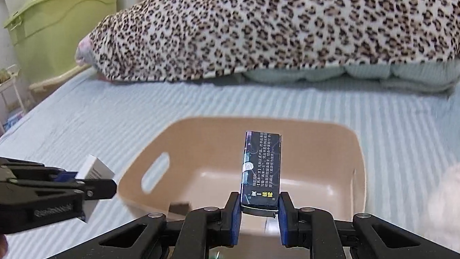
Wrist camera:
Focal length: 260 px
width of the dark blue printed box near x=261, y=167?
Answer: 0.020 m
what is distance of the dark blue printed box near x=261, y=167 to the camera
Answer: 0.135 m
